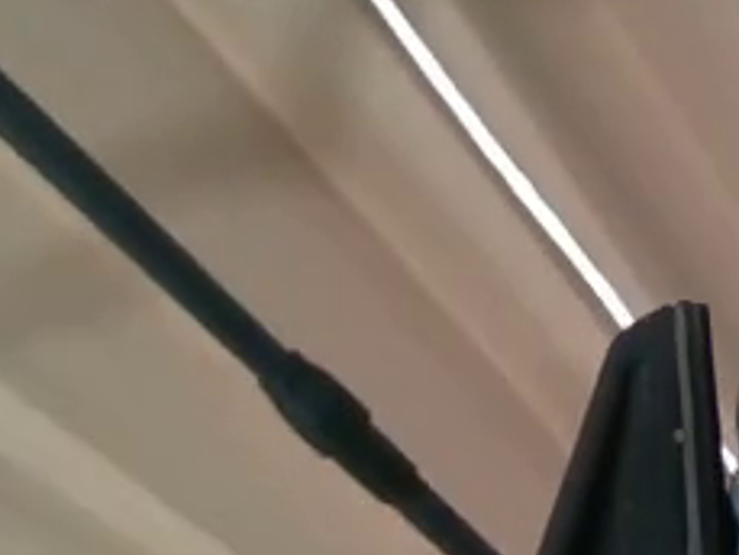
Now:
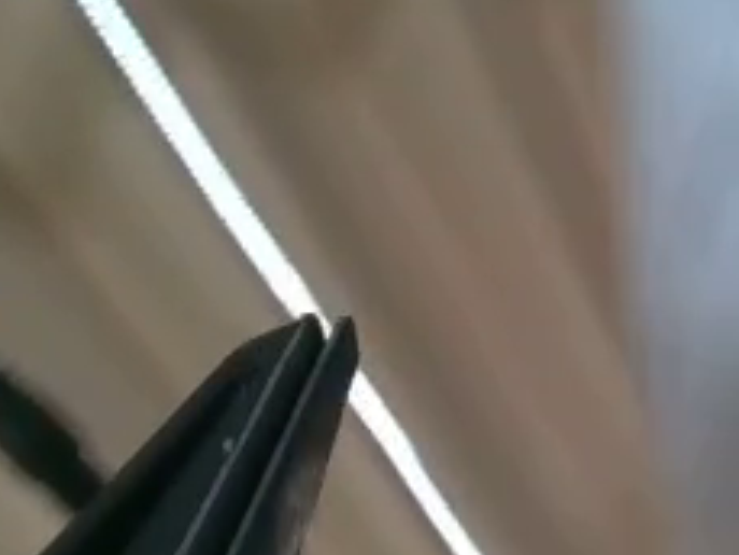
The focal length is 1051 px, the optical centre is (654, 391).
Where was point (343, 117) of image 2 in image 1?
[587, 37]
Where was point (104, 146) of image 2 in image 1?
[359, 92]
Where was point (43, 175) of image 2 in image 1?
[306, 125]
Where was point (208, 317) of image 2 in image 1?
[467, 251]
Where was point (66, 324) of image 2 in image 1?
[339, 265]
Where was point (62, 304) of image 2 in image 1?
[335, 246]
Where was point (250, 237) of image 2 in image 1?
[502, 169]
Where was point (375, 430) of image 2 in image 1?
hidden
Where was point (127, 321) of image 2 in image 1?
[394, 258]
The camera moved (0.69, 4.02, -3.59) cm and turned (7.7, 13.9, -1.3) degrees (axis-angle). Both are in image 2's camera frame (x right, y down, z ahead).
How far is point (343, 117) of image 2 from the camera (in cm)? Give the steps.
In image 1: (587, 37)
Lens distortion: small
With the camera's turn undone = (587, 37) rotated by (-7.7, -13.9, 1.3) degrees = (335, 173)
Parallax in y = 173 - 117 = 56 px
Pixels from centre = 173 - 391 = -218 px
Depth = (focal length × move down - pixels from centre × move ahead) / parallax = (1051 × 4.02 - (-218) × (-3.59)) / 56 = (4225.02 - 782.62) / 56 = 3442.4 / 56 = 61.5 cm
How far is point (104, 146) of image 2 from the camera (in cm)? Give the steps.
In image 1: (359, 92)
Lens distortion: small
With the camera's turn undone = (359, 92) rotated by (-7.7, -13.9, 1.3) degrees = (78, 208)
Parallax in y = 208 - 146 = 62 px
Pixels from centre = 208 - 391 = -183 px
Depth = (focal length × move down - pixels from centre × move ahead) / parallax = (1051 × 4.02 - (-183) × (-3.59)) / 62 = (4225.02 - 656.97) / 62 = 3568.05 / 62 = 57.5 cm
